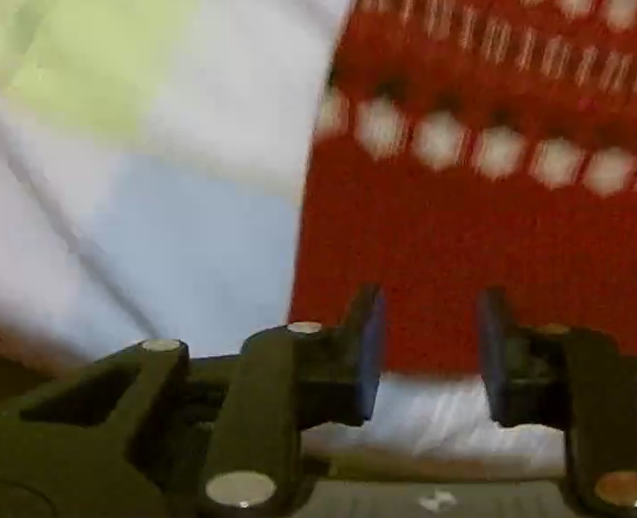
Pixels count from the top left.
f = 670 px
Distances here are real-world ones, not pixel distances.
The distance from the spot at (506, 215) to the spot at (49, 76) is two hundred eight millimetres.
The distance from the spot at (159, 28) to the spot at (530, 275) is one hundred ninety-four millimetres.
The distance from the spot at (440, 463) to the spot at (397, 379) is thirty-nine millimetres.
